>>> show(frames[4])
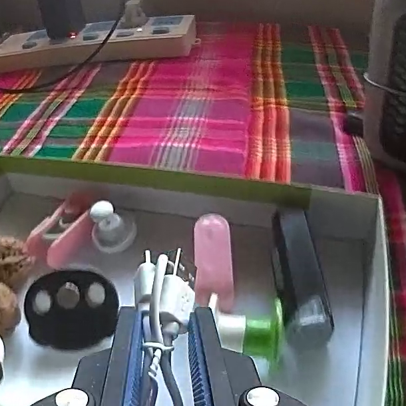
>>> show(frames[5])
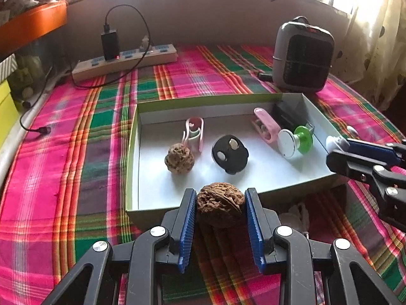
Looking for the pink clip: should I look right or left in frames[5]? Right
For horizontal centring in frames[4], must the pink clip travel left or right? Right
